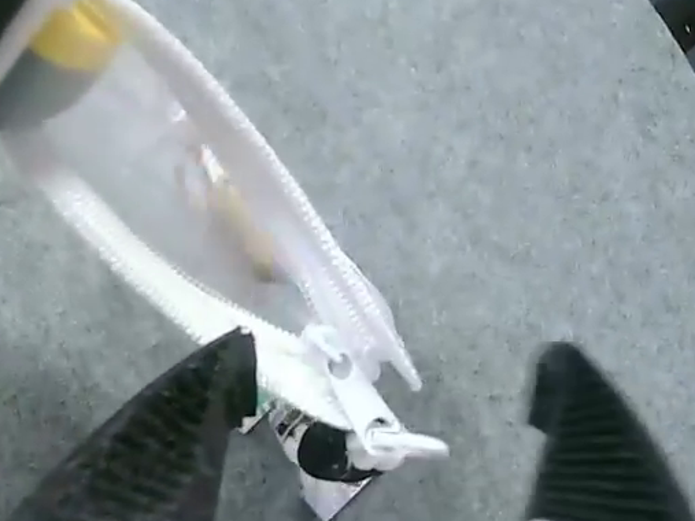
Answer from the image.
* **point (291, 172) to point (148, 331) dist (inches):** 5
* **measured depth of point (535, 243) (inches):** 15
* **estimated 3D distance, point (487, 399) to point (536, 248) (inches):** 4
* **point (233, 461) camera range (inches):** 12
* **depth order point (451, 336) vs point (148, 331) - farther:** point (451, 336)
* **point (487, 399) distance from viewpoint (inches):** 14
